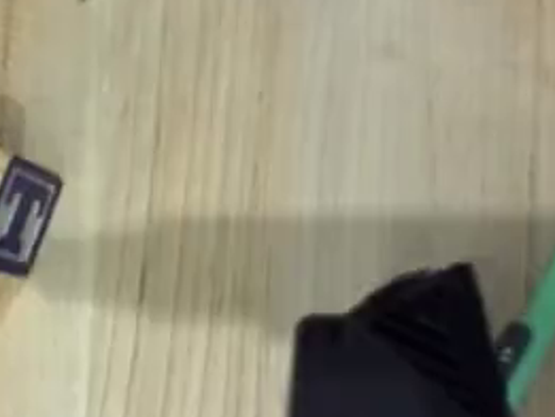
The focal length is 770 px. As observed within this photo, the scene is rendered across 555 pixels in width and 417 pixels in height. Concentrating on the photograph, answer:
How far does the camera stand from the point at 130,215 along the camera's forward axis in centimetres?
22.3

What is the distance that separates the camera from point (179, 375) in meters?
0.21

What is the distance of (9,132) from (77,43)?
3.2cm

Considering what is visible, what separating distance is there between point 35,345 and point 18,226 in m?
0.03

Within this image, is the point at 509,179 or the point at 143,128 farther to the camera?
the point at 143,128

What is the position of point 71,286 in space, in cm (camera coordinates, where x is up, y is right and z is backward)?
(-2.1, -5.6, -22.2)

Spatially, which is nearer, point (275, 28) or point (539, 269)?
point (539, 269)

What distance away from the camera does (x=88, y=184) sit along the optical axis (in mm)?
227

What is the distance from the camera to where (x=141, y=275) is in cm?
22.0

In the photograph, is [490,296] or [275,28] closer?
[490,296]

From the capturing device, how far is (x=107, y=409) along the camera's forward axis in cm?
21.4

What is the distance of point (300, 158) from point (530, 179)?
0.06 metres

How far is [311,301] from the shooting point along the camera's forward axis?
210 millimetres

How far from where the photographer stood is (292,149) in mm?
219

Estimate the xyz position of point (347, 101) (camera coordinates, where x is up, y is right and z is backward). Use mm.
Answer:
(30, 20, -220)

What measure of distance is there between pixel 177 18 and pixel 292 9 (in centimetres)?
3.4

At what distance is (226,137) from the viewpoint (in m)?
0.22

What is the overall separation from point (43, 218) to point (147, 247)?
29 millimetres

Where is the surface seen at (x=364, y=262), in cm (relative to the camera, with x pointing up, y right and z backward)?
(-1.5, 2.4, -21.0)

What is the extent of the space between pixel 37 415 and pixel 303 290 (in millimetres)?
78

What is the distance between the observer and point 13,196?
0.677ft
